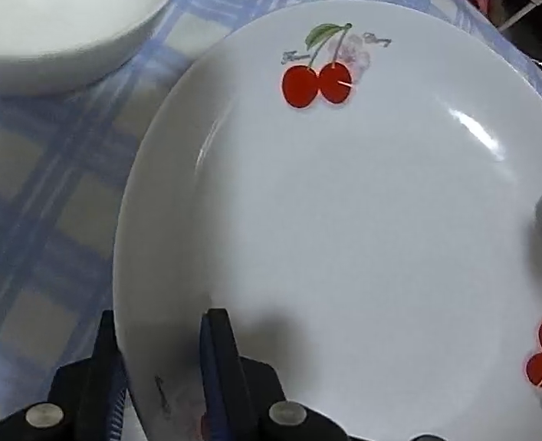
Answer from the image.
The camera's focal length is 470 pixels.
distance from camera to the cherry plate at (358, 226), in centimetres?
16.3

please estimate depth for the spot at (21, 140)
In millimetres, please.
192

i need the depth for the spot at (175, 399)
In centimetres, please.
11.0

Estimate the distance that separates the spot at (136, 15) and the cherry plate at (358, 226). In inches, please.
6.0

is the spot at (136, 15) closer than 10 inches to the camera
yes

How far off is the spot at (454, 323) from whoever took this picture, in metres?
0.169

